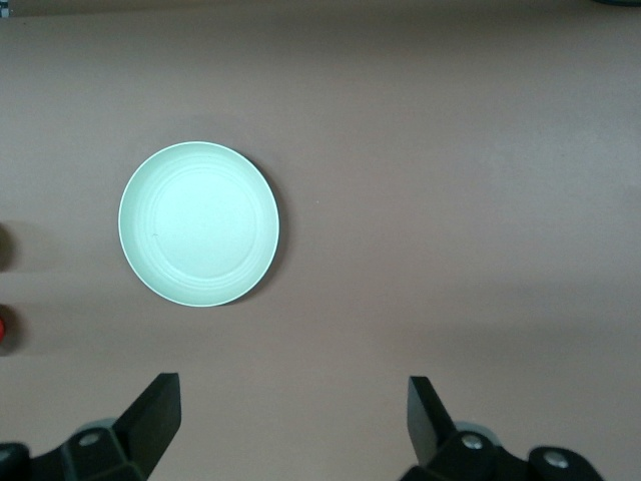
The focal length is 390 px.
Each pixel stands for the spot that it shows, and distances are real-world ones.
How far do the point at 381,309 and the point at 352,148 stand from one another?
0.740 ft

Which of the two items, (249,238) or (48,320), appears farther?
(48,320)

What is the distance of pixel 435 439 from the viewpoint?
0.371 feet

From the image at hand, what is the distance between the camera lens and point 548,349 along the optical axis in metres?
0.529

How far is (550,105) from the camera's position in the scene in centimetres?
50.7

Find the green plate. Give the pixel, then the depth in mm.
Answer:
(198,221), 550 mm

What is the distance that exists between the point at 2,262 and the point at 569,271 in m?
0.821

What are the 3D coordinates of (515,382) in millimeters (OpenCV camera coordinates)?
(267, 195, 535)

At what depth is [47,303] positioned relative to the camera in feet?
1.908

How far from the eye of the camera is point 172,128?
21.53 inches

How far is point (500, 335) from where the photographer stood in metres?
0.532

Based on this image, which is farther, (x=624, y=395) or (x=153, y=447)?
(x=624, y=395)

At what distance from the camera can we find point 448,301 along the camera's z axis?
1.755 ft

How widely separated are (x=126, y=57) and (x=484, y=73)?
49.5 cm

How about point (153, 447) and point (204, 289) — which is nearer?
point (153, 447)

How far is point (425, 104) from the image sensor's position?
51.9cm

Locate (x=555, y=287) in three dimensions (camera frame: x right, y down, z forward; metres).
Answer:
(0.316, 0.061, 0.523)

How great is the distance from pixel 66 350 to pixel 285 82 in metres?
0.515
